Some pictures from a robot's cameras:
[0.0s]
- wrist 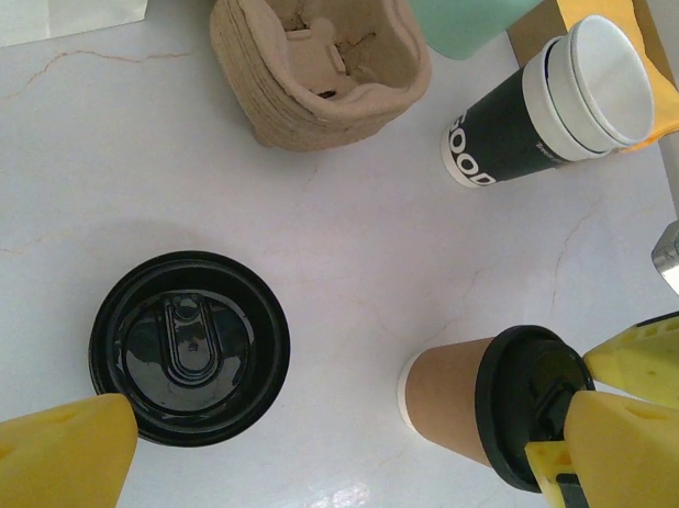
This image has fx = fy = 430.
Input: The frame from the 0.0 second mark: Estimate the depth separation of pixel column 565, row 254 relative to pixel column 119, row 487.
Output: Approx. 0.343 m.
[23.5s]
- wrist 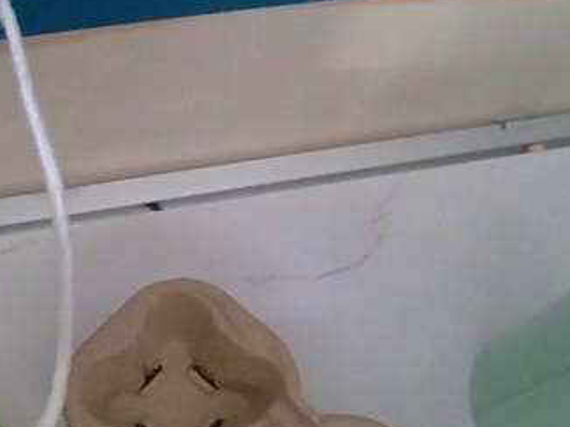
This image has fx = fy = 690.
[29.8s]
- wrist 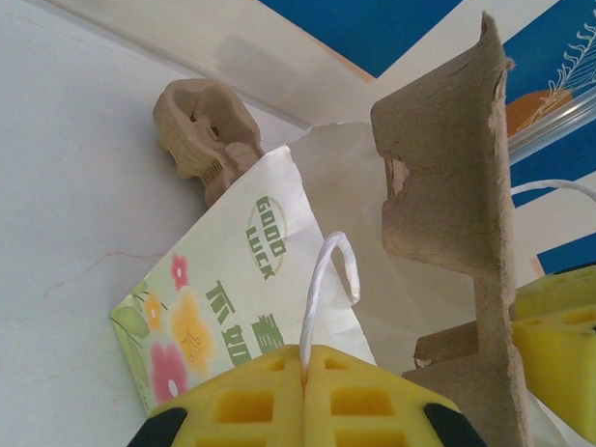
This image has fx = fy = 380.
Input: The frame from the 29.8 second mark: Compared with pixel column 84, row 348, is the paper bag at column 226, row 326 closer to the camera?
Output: Yes.
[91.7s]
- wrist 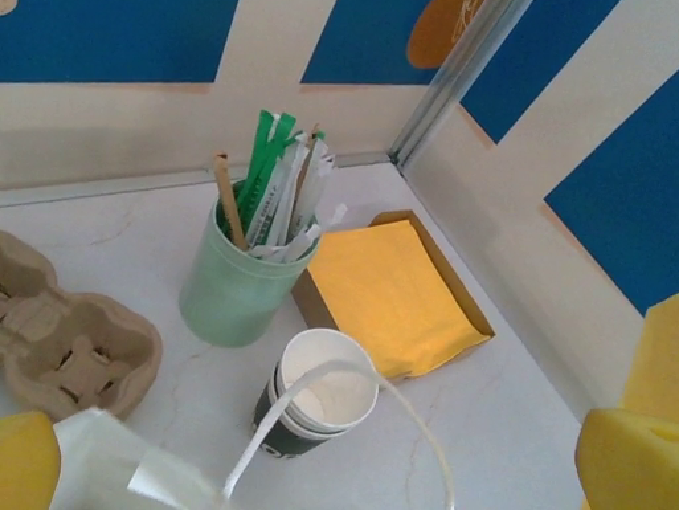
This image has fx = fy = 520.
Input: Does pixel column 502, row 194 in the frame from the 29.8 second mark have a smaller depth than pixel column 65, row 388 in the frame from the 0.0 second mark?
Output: Yes.
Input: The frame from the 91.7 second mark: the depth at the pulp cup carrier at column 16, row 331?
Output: Approx. 0.396 m.
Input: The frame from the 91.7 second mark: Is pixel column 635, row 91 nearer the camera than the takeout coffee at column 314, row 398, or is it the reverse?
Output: The takeout coffee at column 314, row 398.
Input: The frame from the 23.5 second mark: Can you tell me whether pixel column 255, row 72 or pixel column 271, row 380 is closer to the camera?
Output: Pixel column 271, row 380.
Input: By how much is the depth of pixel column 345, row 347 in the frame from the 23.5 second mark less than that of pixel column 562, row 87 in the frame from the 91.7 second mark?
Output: 0.273 m.
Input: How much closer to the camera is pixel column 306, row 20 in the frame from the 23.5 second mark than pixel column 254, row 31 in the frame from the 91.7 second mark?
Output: 0.164 m.
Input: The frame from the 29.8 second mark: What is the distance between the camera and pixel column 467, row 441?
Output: Approx. 0.054 m.
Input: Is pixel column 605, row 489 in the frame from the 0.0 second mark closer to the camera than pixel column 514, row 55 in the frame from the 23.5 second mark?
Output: Yes.
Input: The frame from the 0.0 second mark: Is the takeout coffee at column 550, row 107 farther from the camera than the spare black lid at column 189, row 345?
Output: Yes.
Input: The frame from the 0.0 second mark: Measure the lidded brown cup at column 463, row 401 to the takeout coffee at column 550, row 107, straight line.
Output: Approx. 0.190 m.
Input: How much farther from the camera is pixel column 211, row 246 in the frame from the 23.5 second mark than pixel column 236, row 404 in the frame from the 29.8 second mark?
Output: 0.392 m.
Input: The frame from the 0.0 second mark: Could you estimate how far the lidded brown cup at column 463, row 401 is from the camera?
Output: Approx. 0.238 m.
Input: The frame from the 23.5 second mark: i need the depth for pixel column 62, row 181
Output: Approx. 0.473 m.
